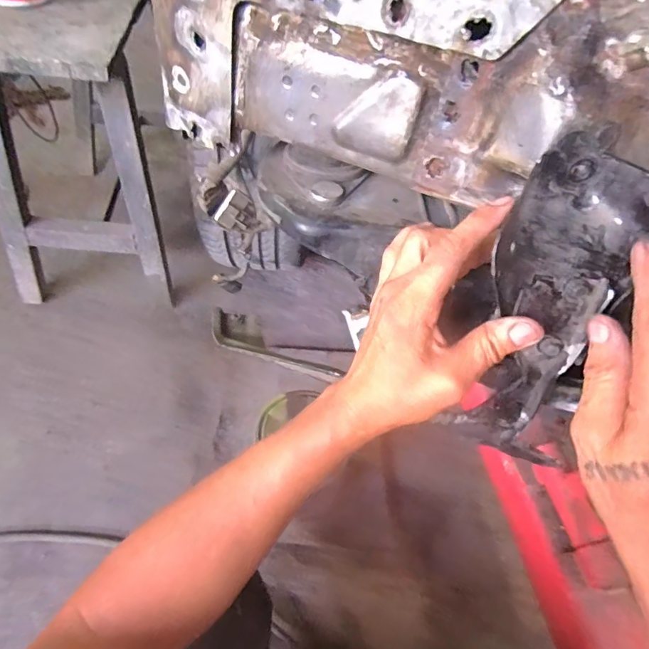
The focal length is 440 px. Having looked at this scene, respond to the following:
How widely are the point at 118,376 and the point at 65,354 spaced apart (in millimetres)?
143

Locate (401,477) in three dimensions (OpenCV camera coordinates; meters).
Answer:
(0.151, 0.303, 0.890)

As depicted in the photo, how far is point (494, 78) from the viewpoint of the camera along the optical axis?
24.8cm

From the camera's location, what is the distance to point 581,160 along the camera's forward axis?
25.0 cm

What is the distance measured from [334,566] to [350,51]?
82.7cm

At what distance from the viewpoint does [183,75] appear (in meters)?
0.337

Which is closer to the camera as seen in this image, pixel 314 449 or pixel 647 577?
pixel 647 577

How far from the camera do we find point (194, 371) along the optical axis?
1.023 m

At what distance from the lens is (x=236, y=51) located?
12.10 inches

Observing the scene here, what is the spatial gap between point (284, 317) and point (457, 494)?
56.5 cm

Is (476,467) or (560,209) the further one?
(476,467)

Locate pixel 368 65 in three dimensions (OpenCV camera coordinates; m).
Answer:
(0.027, -0.164, 0.277)

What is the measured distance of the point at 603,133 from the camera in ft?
0.789

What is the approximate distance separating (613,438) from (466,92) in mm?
206

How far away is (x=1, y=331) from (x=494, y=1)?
1.170m

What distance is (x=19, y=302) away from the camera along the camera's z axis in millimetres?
1047

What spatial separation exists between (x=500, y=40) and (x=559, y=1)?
1.11 inches

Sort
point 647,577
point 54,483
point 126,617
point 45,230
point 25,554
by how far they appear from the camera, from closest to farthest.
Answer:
point 647,577 → point 126,617 → point 25,554 → point 54,483 → point 45,230

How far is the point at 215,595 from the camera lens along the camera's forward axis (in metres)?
0.299

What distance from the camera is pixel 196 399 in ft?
3.316

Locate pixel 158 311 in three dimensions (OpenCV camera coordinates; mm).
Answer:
(-435, -34, 1121)

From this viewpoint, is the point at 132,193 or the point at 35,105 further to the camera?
the point at 35,105

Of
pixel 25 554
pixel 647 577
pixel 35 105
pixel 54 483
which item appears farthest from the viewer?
pixel 35 105
